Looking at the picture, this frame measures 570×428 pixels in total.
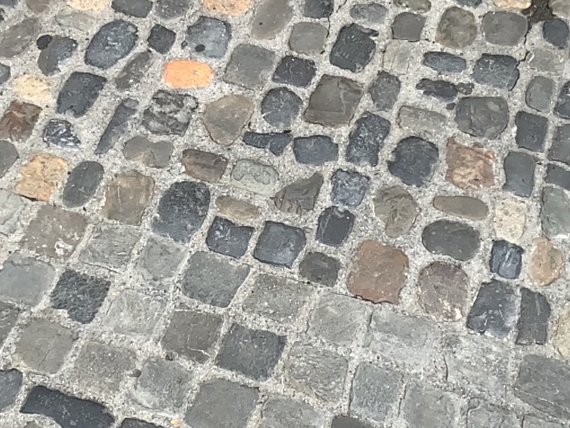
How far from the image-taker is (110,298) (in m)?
1.61

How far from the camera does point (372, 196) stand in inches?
68.9

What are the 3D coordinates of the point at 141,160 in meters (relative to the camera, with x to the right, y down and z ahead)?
(-0.27, -0.10, 1.77)

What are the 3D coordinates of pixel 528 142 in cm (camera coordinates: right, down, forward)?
(47, -14, 183)

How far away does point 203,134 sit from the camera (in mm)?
1813

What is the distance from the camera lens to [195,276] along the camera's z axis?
164 centimetres

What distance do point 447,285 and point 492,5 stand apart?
724 millimetres

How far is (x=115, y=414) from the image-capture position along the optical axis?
1.48 m

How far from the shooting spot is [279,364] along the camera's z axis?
155 centimetres

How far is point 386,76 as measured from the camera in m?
1.92

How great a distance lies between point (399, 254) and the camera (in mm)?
1681

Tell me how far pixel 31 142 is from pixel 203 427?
2.21 ft

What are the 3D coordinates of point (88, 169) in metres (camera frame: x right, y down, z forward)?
(-0.37, -0.08, 1.76)

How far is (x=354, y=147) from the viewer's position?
1810mm
